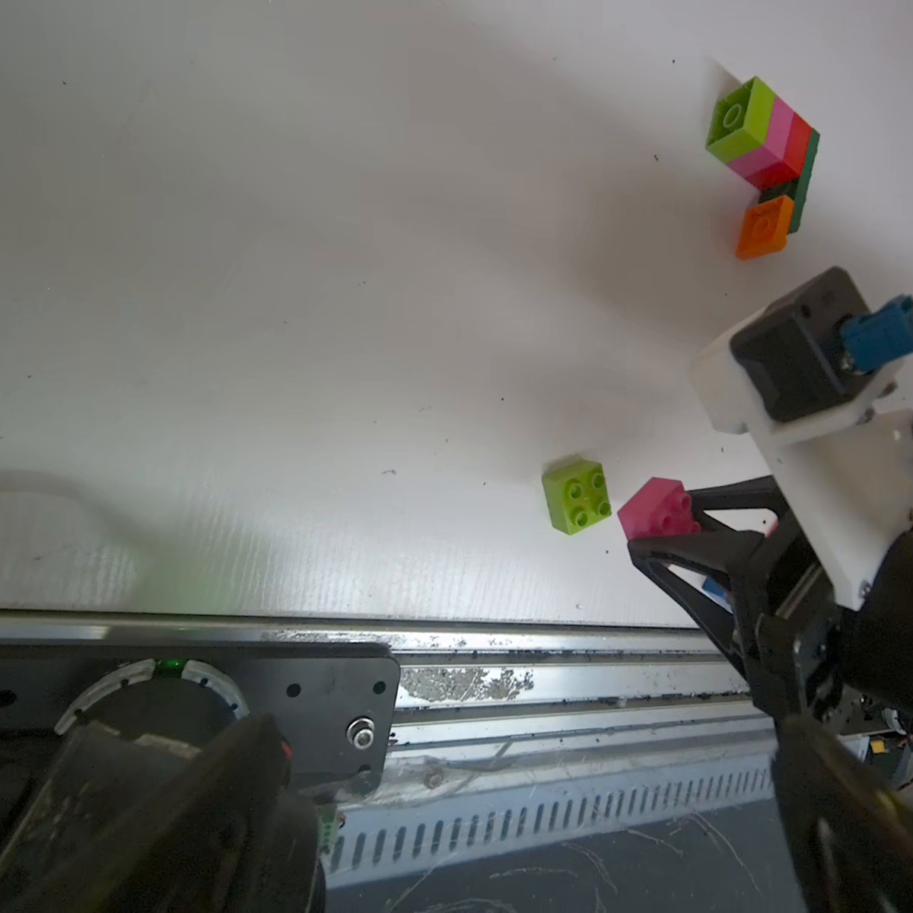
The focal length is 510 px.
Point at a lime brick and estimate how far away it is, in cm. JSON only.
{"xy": [577, 496], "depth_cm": 28.9}
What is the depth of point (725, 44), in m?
0.33
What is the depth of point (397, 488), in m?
0.26
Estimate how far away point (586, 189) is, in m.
0.30
